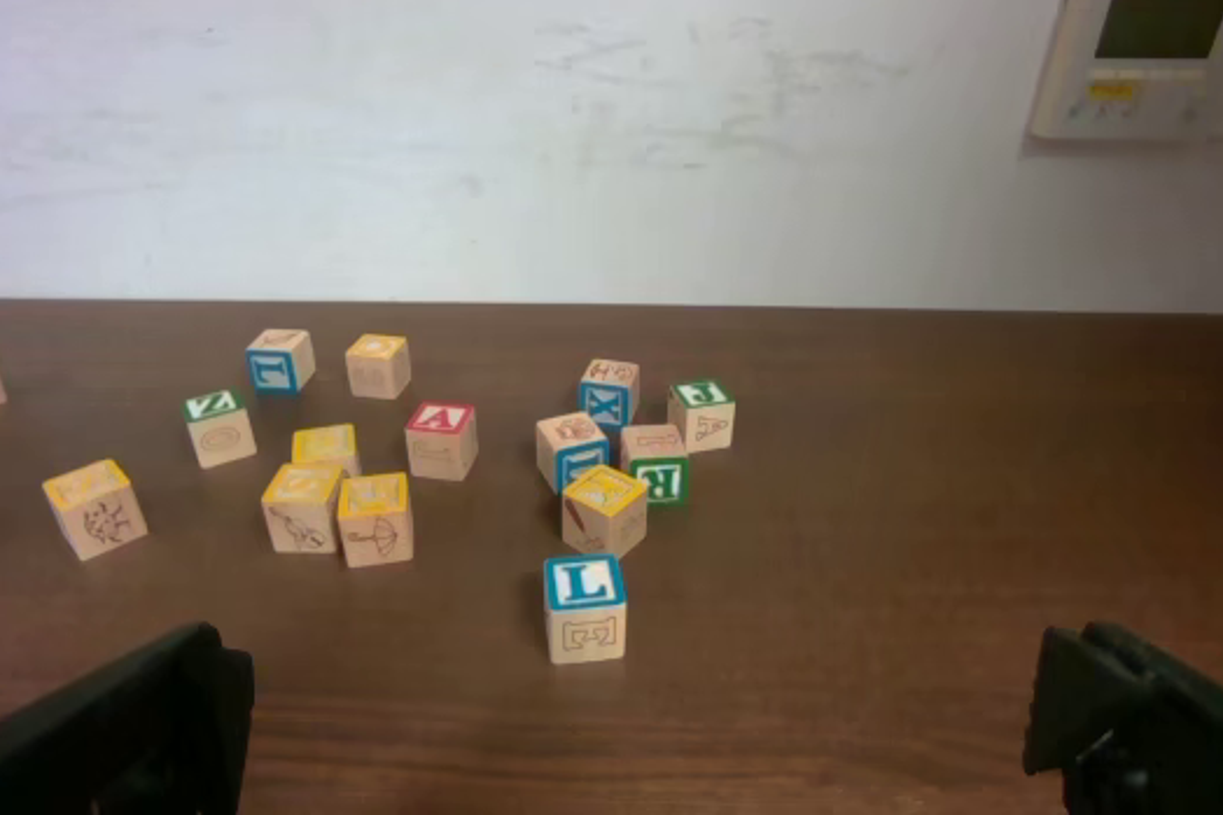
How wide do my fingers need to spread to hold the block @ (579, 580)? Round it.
3 cm

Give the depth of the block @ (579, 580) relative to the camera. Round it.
30 cm

